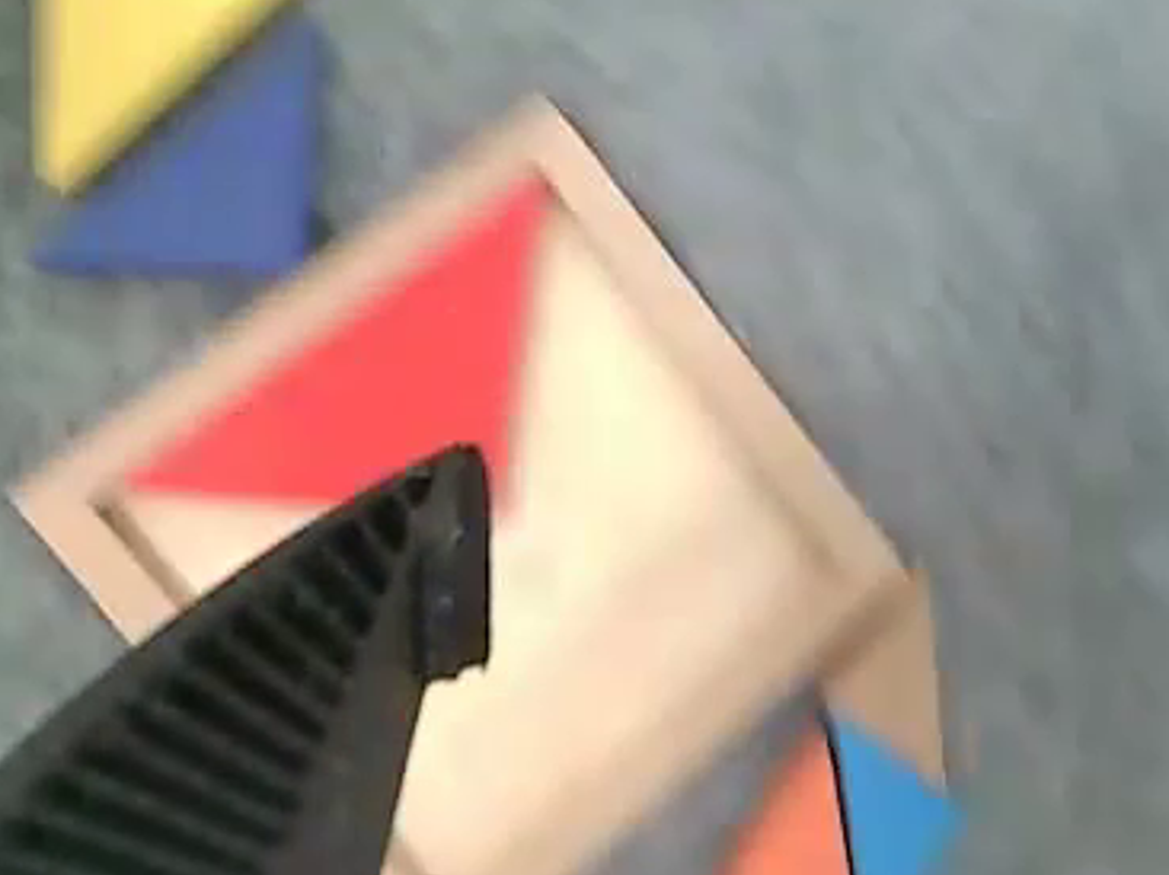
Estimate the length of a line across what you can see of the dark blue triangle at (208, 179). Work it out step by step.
True size ≈ 3.6 cm
Edges: (161, 125), (288, 269)
Size in pixels = sqrt((288 - 161)^2 + (269 - 125)^2) = 192 px
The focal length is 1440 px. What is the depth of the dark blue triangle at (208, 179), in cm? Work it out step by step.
Distance = focal length * true size / size in pixels = 1440 * 3.6 / 192 = 27.0 cm
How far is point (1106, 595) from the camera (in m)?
0.314
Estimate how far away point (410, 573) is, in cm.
11.1
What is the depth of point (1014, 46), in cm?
31.5
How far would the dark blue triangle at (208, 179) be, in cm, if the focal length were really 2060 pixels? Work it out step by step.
Distance = focal length * true size / size in pixels = 2060 * 3.6 / 192 = 38.6 cm
